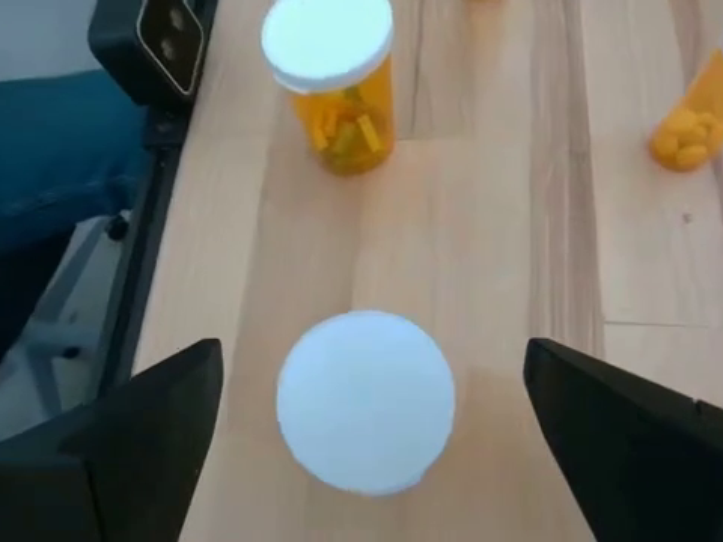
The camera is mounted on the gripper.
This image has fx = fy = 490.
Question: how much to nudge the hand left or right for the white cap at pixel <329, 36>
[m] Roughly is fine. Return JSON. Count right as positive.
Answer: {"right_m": -0.01}

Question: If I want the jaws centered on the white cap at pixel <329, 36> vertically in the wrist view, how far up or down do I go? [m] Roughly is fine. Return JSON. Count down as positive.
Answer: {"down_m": -0.07}

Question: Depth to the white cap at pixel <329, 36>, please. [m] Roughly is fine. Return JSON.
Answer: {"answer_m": 0.16}

